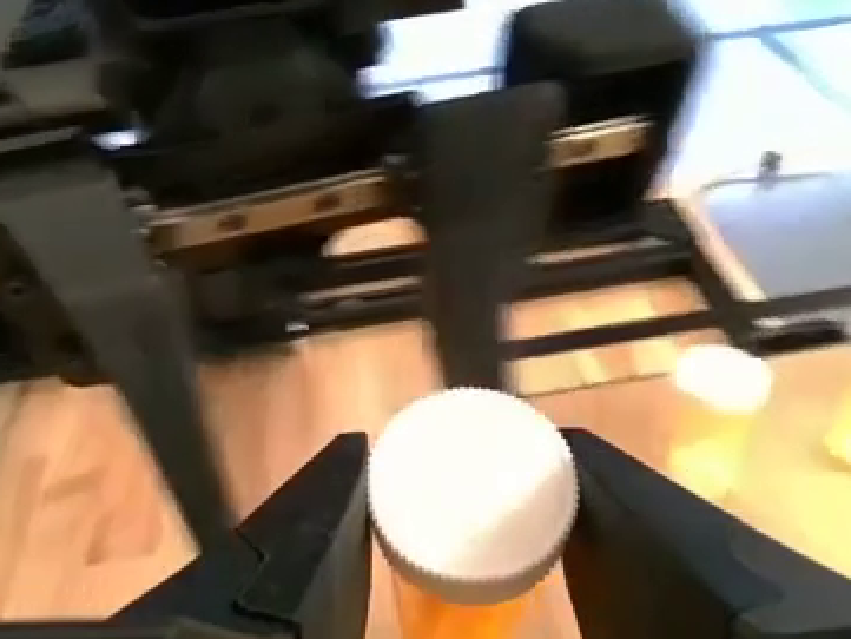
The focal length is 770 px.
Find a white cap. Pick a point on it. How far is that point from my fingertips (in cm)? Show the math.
Where the fingertips would meet: at (473, 460), depth ≈ 10.9 cm
White cap: at (470, 460), depth ≈ 9.7 cm
Ahead = object depth − fingertip depth = 9.7 − 10.9 = -1.2 cm
Right of the fingertips ≈ -0.2 cm
Down from the fingertips ≈ -0.2 cm
Distance = √(ahead² + right² + down²) = √((-1.2)² + (-0.2)² + (-0.2)²) = 1.2 cm
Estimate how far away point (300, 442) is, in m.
0.53
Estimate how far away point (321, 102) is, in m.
0.17
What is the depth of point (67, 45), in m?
0.93
